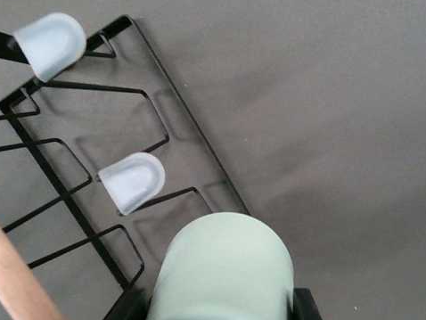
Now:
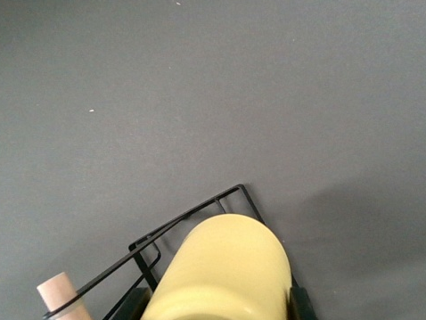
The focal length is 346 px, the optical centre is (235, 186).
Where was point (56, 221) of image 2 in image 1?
out of view
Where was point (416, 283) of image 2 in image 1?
[329, 124]
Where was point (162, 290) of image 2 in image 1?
moved
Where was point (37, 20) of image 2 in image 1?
out of view
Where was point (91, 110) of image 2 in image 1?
out of view
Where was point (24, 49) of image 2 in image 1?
out of view
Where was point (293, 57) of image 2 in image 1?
out of view
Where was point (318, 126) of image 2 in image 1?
out of view
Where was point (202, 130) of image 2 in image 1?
out of view
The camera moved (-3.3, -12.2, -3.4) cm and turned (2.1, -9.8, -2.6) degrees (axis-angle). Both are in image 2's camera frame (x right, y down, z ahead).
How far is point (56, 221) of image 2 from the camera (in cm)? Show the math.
In image 1: out of view, so can't triangulate
Depth ≈ 36.7 cm
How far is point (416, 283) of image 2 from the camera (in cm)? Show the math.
In image 1: (329, 124)
Lens distortion: small
Corrected for the turn = (329, 124) rotated by (-2.1, 9.8, 2.6) degrees = (398, 139)
Parallax in y = 139 - 283 = -144 px
Pixels from centre = 139 - 186 = -47 px
Depth = (focal length × move down - pixels from centre × move ahead) / parallax = (346 × (-12.2) - (-47) × (-3.4)) / (-144) = (-4221.2 - 159.8) / (-144) = -4381 / (-144) = 30.4 cm
